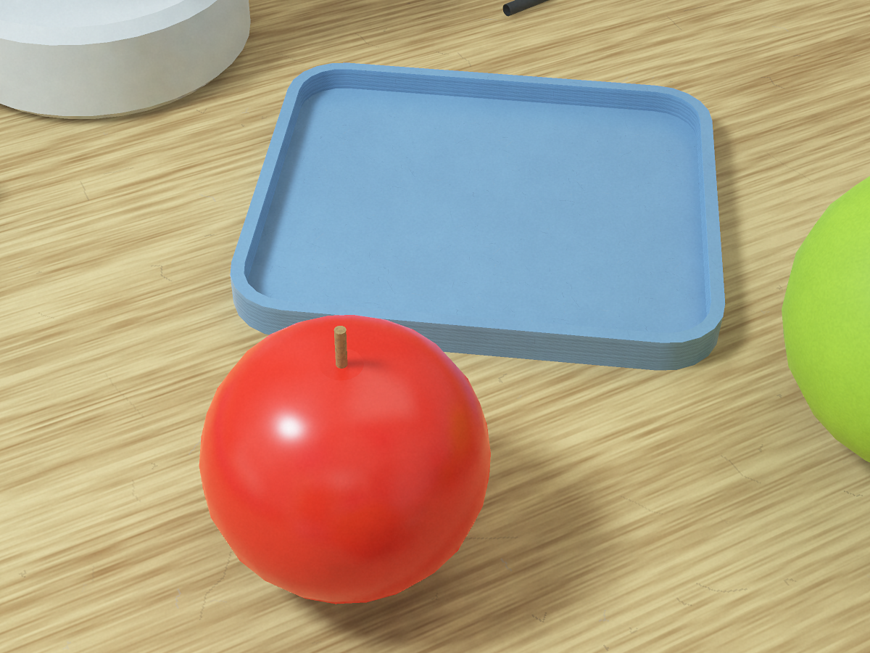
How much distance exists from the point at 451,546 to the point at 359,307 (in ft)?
0.314

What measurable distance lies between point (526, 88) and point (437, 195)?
5.9cm

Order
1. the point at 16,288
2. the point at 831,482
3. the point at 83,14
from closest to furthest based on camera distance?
1. the point at 831,482
2. the point at 16,288
3. the point at 83,14

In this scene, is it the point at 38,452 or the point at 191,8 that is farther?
the point at 191,8

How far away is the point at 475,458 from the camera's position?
0.943 feet

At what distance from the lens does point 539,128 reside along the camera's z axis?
0.440m

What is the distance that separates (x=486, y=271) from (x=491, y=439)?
0.202 feet

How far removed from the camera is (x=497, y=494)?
1.097 feet

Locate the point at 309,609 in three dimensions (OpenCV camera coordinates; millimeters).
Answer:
(-29, 65, 309)

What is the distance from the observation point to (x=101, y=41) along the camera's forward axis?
42.1 centimetres

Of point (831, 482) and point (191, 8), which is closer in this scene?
point (831, 482)

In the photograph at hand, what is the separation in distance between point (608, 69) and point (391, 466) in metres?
0.241

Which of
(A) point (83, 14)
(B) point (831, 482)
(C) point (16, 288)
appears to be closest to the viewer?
(B) point (831, 482)

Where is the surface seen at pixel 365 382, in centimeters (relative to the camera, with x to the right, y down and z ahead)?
(-1.4, 1.2, 27.9)

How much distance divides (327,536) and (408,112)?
0.679 ft

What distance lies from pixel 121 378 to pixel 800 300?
0.584 ft

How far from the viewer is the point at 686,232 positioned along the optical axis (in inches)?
15.87

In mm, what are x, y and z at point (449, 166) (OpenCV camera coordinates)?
(4, -51, 424)

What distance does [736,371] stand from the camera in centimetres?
36.6

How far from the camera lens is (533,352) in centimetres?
36.6

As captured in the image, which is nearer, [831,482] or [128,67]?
[831,482]

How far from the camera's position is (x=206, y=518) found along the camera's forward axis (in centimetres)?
32.7

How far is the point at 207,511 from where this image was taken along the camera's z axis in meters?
0.329
